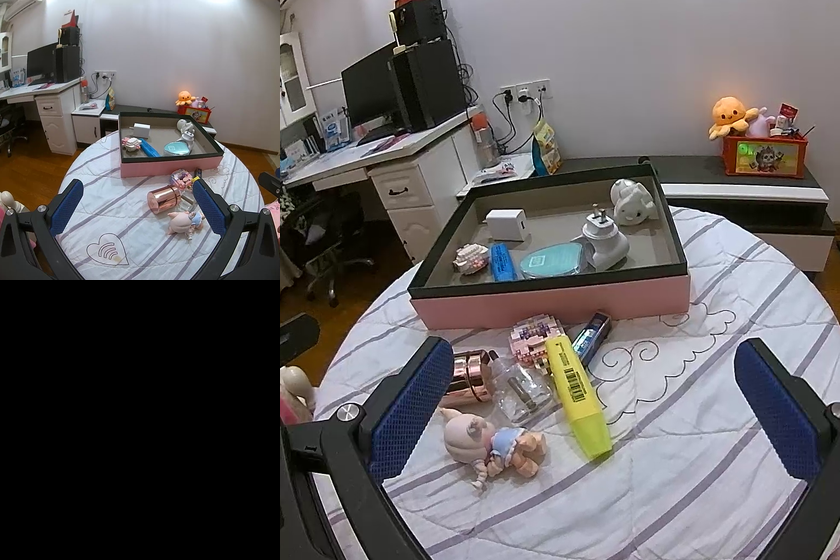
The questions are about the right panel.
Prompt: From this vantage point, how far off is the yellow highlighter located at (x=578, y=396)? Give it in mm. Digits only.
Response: 235

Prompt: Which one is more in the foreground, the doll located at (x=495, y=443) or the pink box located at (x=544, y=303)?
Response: doll

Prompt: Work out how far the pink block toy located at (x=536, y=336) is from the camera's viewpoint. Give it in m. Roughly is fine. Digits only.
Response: 0.29

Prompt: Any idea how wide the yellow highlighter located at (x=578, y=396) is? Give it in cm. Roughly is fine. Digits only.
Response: 3

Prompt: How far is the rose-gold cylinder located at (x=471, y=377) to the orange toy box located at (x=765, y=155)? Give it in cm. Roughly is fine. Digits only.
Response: 124

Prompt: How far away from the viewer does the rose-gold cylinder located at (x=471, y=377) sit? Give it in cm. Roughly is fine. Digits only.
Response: 24

